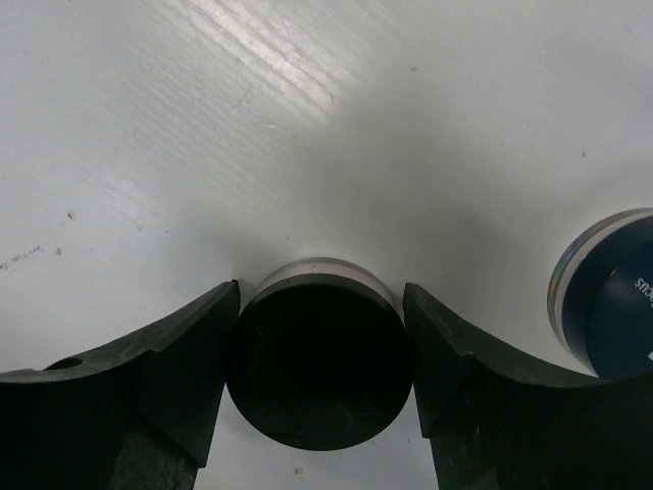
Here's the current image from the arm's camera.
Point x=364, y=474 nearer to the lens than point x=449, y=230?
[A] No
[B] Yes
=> [A] No
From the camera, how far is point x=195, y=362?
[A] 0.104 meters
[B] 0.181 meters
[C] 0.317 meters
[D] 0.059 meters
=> [A] 0.104 meters
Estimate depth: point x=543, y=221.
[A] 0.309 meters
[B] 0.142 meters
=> [B] 0.142 meters
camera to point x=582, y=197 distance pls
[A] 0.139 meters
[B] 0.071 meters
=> [A] 0.139 meters
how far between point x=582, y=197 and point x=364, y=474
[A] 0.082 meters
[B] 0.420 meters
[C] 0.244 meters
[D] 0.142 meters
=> [D] 0.142 meters
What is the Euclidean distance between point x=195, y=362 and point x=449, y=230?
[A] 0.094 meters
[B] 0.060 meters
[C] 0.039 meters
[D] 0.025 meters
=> [A] 0.094 meters
